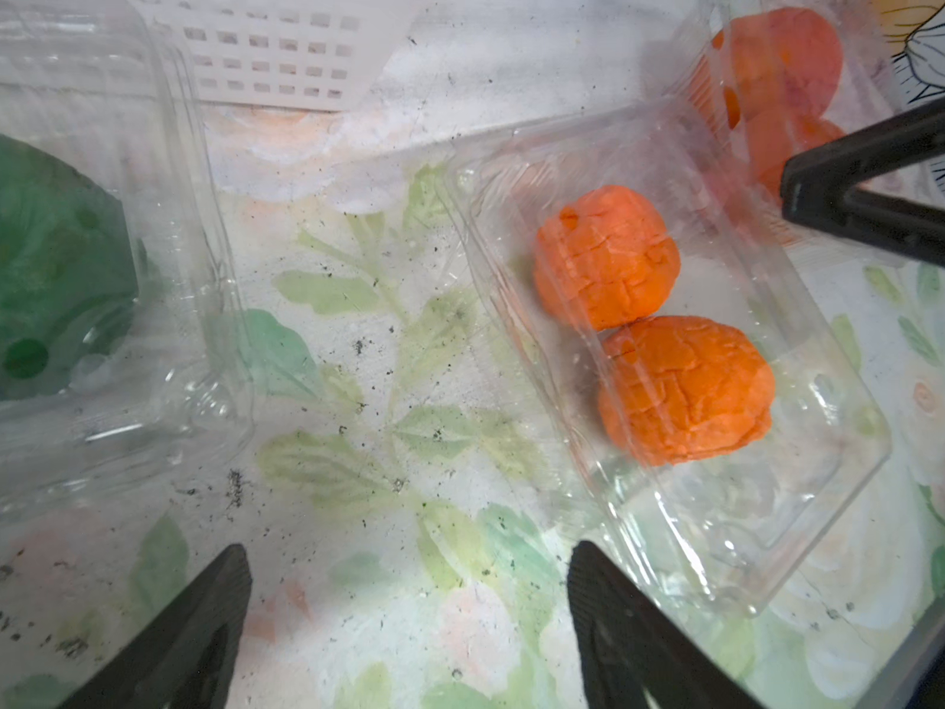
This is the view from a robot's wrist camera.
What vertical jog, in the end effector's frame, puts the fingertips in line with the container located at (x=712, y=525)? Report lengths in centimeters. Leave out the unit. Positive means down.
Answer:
+8.0
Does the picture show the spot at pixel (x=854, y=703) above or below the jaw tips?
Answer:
below
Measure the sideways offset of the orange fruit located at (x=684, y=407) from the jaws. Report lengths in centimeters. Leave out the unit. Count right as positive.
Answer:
+10.7
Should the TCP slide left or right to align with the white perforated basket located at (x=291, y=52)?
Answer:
left
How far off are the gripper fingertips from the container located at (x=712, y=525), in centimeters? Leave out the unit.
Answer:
18.8
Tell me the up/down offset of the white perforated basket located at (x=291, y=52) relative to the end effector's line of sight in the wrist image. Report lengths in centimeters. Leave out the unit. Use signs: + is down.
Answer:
-11.2
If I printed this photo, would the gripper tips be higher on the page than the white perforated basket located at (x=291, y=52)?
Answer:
no
